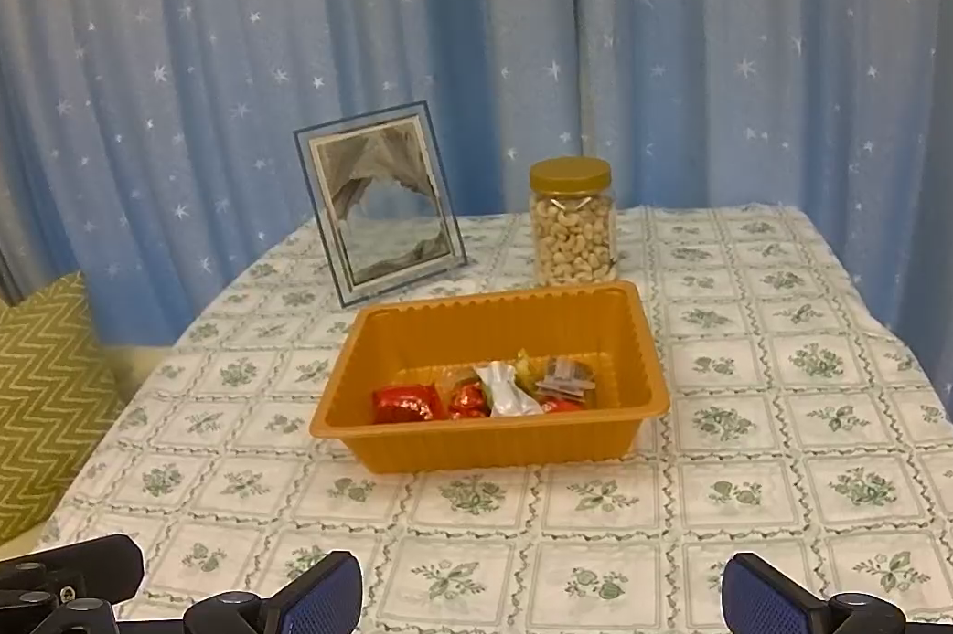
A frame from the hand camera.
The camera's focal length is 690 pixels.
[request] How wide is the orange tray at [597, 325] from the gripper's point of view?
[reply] ~270 mm.
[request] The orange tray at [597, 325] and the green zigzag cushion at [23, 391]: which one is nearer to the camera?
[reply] The orange tray.
